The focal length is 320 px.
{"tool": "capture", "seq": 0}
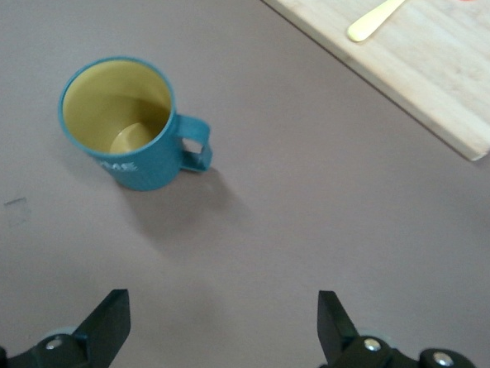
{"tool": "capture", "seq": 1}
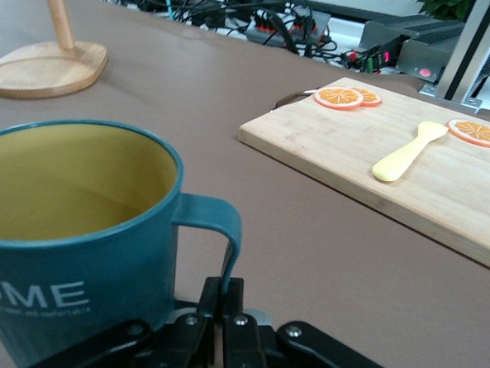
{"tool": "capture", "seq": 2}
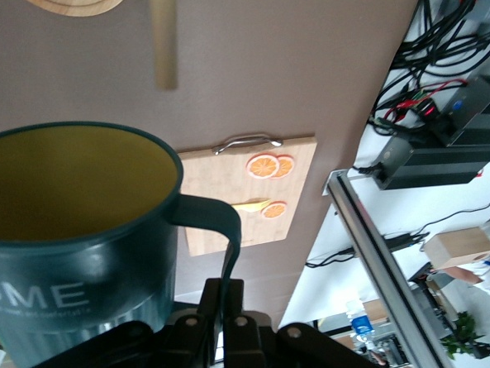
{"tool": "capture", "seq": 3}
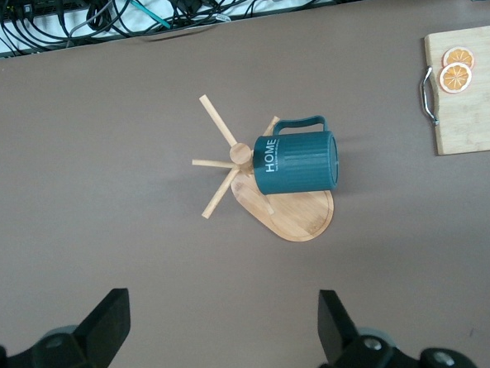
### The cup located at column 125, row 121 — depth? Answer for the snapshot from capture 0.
Close to 31.7 cm.

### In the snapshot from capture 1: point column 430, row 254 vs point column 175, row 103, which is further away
Probably point column 175, row 103.

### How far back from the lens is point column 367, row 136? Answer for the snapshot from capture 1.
Approximately 32.9 cm.

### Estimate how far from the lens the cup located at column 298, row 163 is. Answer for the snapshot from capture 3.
Looks like 39.3 cm.

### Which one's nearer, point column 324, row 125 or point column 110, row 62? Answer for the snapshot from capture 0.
Point column 110, row 62, it seems.

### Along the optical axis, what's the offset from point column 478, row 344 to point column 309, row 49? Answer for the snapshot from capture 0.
Point column 309, row 49 sits 8.8 cm further back.

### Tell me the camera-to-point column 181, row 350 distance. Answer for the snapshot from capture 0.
26.9 cm.

